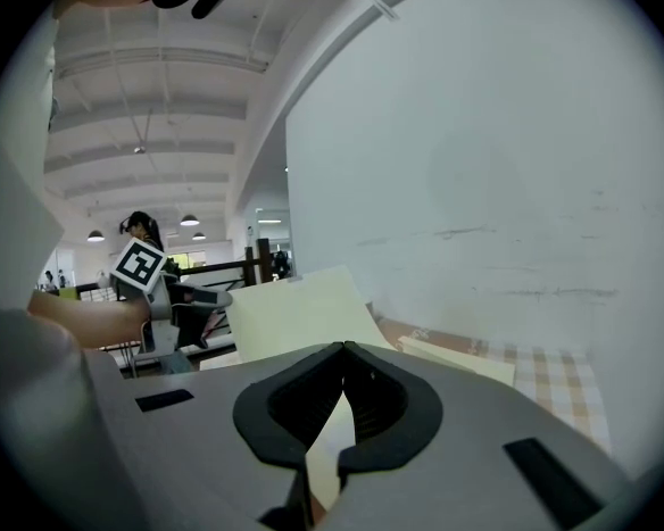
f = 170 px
1. What's the depth of point 445,160 in this frame in centimetres?
35.9 cm.
2. Estimate the camera's range to point 274,122. Measure in centimetres.
115.5 cm.
3. What's the distance from my viewpoint to point 484,152 in centimetres?
27.3 cm.
4. is the camera less than 500 cm away from point 243,126
Yes.
5. please estimate depth for point 234,306
Measure in centimetres.
28.5 cm.
6. Let me know the depth of point 208,190. Measure in centimetres.
425.2 cm.
7. Depth reading at point 281,238 in centimetres?
501.7 cm.
